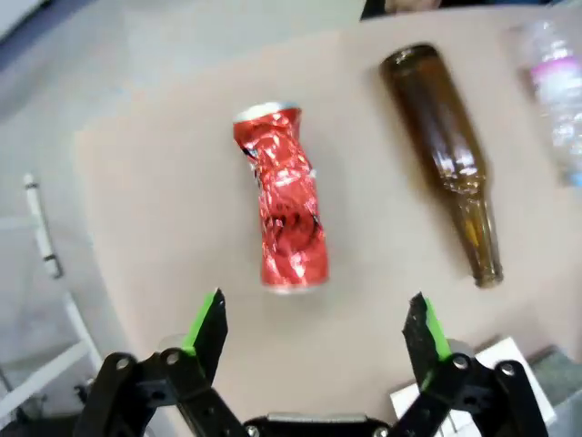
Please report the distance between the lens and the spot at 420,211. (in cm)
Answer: Its depth is about 26.1cm.
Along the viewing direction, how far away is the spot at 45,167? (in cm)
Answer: About 116.1cm.
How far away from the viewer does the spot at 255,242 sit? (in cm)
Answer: Its depth is about 26.9cm.
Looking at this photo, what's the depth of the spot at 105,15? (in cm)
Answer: 109.0cm or so.
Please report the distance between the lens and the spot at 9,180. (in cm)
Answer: It's 118.3cm away.
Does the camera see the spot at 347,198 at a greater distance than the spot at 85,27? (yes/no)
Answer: No
